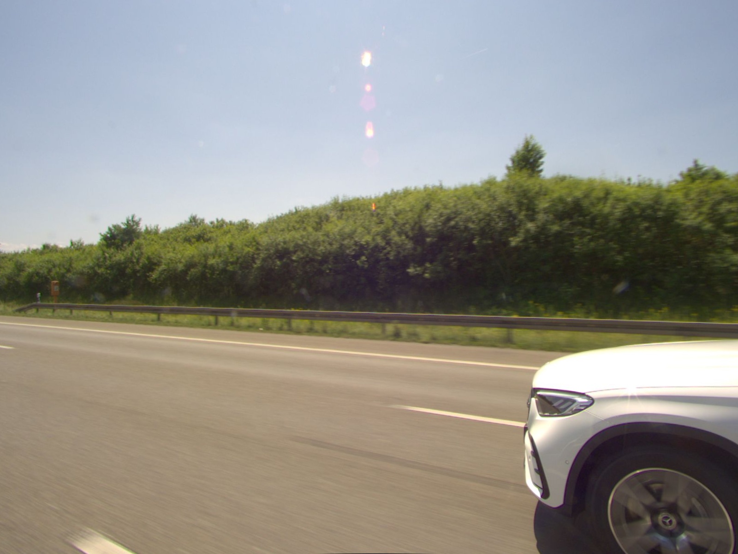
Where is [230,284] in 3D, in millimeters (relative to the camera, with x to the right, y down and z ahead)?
(-10235, 558, 33594)

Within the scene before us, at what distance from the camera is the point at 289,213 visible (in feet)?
121

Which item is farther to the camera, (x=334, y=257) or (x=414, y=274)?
(x=334, y=257)

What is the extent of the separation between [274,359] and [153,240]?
39.7 meters

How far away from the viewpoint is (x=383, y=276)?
25399 mm

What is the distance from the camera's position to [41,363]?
30.4 ft

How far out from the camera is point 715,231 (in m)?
17.5

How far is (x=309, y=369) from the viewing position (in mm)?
8592

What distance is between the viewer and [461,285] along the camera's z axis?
24.3 metres

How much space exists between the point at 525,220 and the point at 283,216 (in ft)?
70.2

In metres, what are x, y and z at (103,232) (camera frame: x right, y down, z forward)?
(-24.00, -3.81, 41.22)

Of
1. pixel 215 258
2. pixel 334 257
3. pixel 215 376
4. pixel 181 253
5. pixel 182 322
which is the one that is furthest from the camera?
pixel 181 253

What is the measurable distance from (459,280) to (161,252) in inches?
978

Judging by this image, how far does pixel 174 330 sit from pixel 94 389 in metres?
10.3

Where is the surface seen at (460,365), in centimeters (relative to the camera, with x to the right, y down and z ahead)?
(183, 171, 906)

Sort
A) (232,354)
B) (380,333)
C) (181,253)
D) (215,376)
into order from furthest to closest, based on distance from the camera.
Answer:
(181,253) > (380,333) > (232,354) > (215,376)

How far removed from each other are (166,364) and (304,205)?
105ft

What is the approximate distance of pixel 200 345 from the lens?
40.2 feet

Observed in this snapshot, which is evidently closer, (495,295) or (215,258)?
(495,295)

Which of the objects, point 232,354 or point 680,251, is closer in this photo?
point 232,354

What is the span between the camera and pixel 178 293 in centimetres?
3542

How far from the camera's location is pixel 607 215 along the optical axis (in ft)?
61.6

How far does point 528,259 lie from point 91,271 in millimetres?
36057
